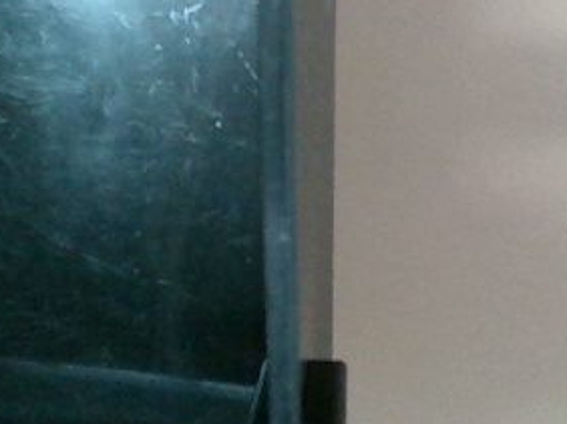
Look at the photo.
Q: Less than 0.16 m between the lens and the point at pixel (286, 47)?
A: yes
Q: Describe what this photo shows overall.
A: A dark teal, shiny panel with scratches and a bluish upright edge fills the left side of the view. To the right is a plain, pale beige surface that looks like a wall. A small black piece sits near the bottom, between the two.
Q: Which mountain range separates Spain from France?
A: The Pyrenees
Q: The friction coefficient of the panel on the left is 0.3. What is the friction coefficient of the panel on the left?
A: The panel's friction coefficient is 0.3.
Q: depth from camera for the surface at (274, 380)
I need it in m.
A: Roughly 0.119 m from the viewpoint.
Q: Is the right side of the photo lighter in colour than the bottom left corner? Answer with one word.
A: Yes
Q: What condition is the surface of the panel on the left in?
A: Scratched and marked
